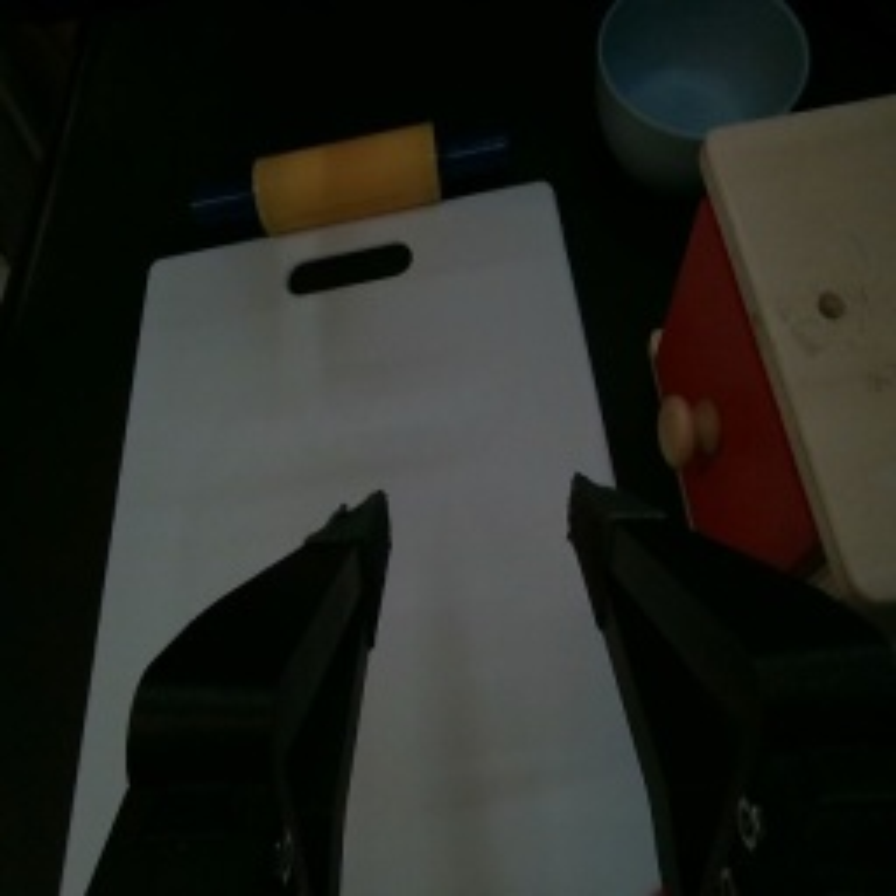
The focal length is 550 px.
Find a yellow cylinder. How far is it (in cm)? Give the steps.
Position in the image: (383, 173)
Edge pixels: (255, 200), (436, 161)
Apparent span = sqrt((436 - 255)^2 + (200 - 161)^2) = 185 px
Actual span: about 11.0 cm
Distance from the camera = focal length * actual span / apparent span = 550 * 11.0 / 185 = 32.7 cm
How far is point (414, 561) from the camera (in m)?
0.269
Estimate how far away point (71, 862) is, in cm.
23.5
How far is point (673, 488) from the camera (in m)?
0.270
